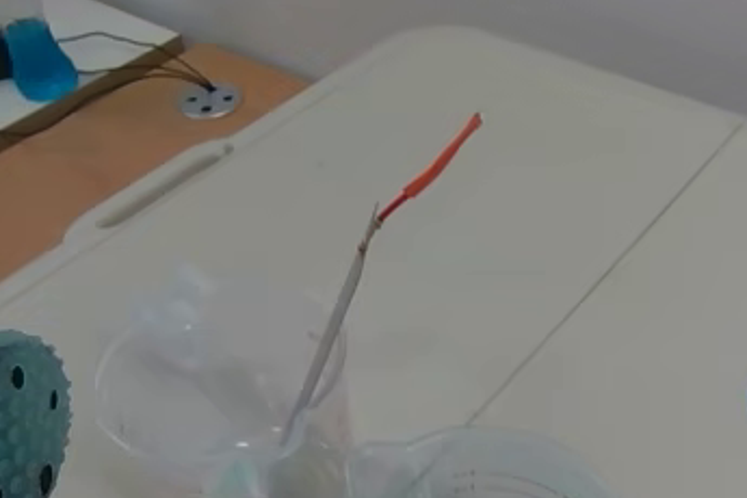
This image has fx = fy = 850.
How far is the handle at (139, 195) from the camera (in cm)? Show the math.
Physical span ≈ 12.4 cm
Opposite edges: (66, 242), (225, 141)
Apparent span = √((225 − 66)² + (242 − 141)²) = 188 px
Depth = focal length × physical span / apparent span = 850 × 12.4 / 188 = 56.1 cm
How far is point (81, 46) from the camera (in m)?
1.048
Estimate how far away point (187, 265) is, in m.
0.481
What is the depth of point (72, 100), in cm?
97.8
